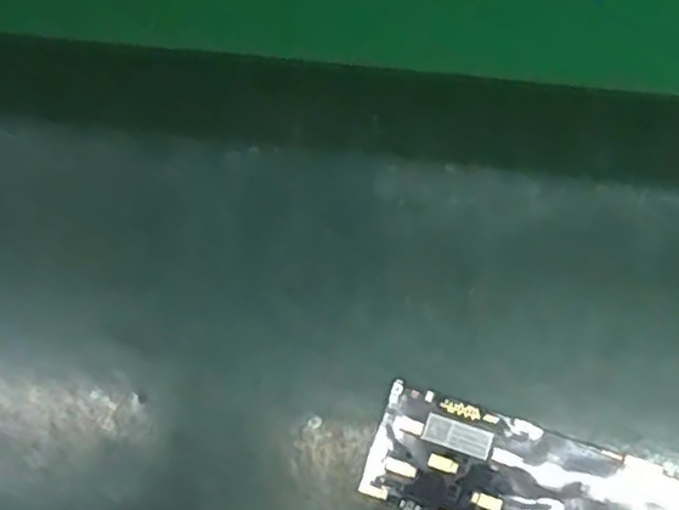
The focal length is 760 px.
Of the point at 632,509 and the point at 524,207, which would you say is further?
the point at 524,207

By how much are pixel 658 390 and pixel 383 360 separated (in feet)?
0.35

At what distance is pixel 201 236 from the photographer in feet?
1.02

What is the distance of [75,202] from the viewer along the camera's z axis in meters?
0.33

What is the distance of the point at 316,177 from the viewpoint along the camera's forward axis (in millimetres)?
312

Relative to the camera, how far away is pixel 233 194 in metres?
0.31

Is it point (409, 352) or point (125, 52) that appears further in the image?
point (125, 52)

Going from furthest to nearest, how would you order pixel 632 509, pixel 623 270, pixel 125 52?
pixel 125 52
pixel 623 270
pixel 632 509

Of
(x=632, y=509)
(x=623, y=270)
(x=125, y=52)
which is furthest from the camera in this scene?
(x=125, y=52)

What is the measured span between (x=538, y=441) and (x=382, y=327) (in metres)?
0.07

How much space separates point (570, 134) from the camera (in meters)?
0.30

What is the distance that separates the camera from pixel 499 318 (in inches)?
11.51

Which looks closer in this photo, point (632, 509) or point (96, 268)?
point (632, 509)

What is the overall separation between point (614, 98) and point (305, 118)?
12.6 cm

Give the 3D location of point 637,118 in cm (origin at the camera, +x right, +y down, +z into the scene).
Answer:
(12.1, -5.5, 30.1)

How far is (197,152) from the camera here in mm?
321

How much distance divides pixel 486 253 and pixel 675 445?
0.334 feet

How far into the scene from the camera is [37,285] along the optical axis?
1.046 ft

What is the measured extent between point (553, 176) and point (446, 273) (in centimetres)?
6.0

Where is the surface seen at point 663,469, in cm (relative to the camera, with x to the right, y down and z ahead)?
(12.0, 7.9, 26.8)

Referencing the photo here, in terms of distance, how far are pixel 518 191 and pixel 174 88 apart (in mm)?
148

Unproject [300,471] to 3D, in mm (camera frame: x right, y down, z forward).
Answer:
(-14, 80, 280)

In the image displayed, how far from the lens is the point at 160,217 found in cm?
31.6
